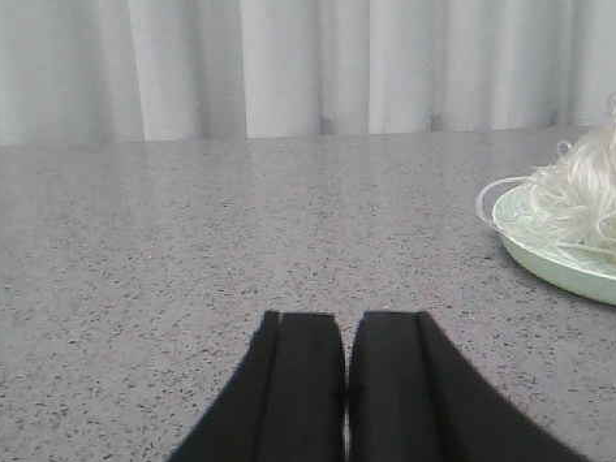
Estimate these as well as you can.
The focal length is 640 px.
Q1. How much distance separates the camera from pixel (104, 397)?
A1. around 28.1 centimetres

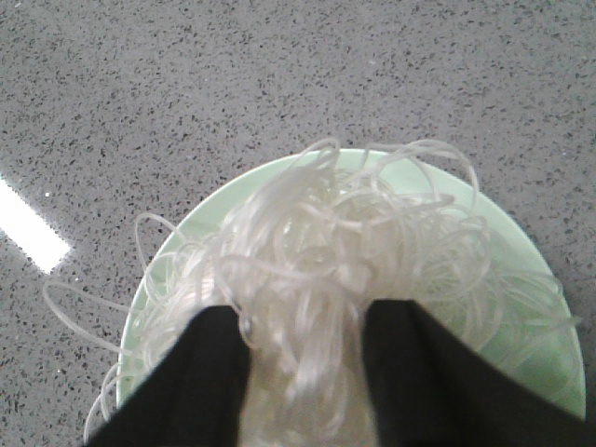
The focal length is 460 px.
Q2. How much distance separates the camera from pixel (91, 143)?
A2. around 27.4 centimetres

